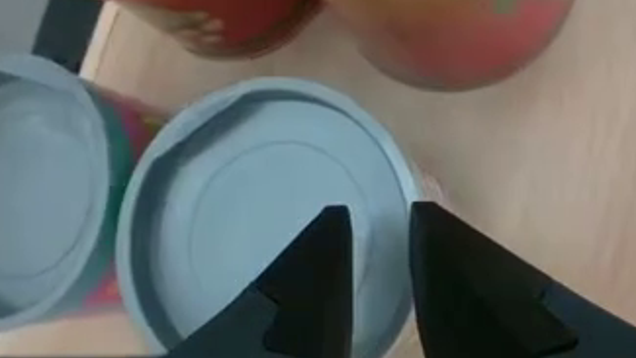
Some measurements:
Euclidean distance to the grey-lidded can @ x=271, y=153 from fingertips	3.3 centimeters
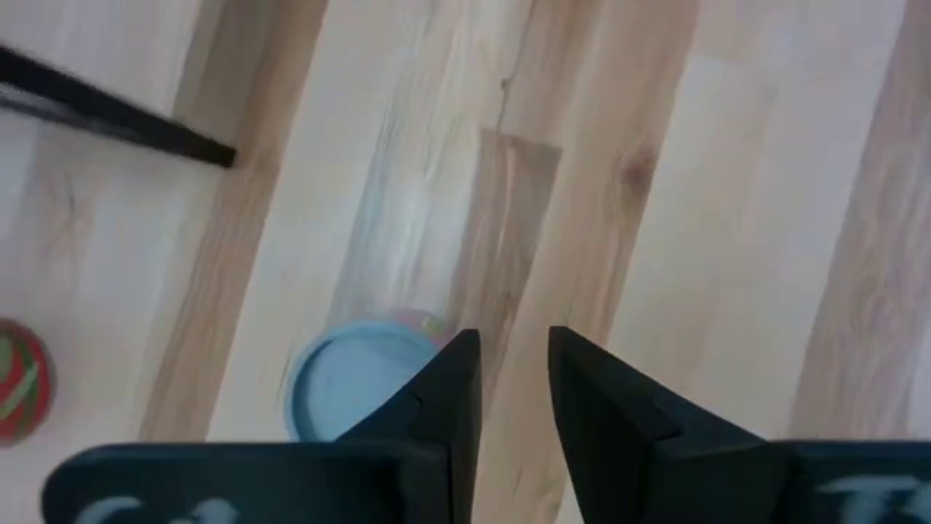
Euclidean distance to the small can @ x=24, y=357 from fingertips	25.6 centimeters
